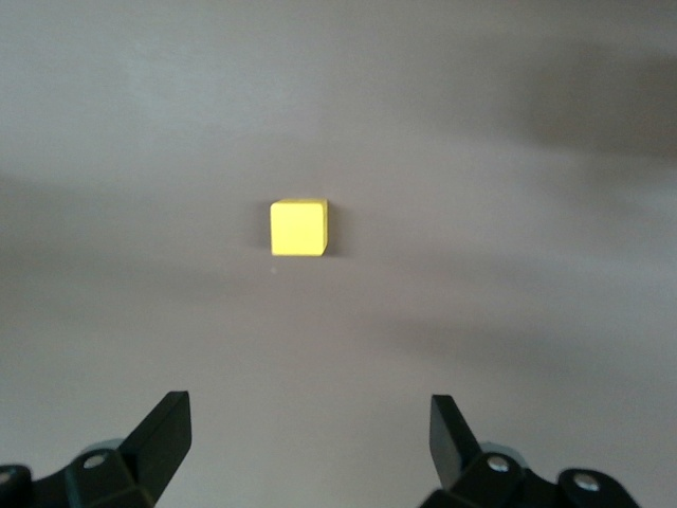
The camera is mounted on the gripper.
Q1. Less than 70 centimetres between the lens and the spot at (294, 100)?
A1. Yes.

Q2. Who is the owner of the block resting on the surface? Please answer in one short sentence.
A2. The owner of the block cannot be determined from the photo.

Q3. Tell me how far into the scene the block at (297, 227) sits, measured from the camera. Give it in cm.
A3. 38.7

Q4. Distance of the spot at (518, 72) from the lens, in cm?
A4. 39.2

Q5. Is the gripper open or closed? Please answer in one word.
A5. Open

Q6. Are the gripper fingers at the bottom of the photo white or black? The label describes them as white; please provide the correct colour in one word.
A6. Black

